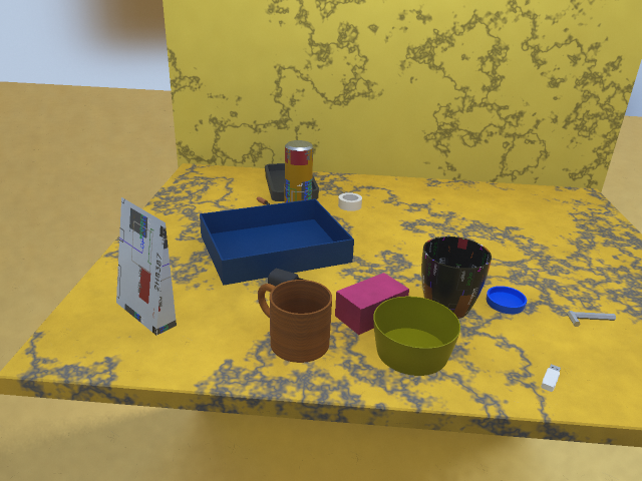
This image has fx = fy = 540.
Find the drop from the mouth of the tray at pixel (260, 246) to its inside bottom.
Approx. 1.6 in
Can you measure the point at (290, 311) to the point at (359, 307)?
Approx. 3.6 in
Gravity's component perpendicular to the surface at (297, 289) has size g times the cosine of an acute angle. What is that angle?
Approx. 90 degrees
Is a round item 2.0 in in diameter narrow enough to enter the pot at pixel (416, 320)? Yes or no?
Yes
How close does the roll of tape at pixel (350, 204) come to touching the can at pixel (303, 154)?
Approx. 2.2 in
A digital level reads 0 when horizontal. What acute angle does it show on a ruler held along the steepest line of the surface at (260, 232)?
Approx. 0 degrees
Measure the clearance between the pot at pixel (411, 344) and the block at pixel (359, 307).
Approx. 0.4 in
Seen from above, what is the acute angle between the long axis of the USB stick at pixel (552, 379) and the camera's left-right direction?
Approx. 57 degrees
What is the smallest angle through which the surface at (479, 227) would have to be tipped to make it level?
Approx. 0 degrees
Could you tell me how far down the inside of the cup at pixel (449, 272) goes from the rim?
Approx. 3.5 in
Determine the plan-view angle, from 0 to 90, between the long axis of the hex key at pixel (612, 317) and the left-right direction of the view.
Approx. 2 degrees
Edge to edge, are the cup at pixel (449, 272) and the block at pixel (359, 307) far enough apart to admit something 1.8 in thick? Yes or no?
No
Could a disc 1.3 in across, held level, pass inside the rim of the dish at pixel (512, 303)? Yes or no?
Yes
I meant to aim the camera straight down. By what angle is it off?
Approx. 62 degrees
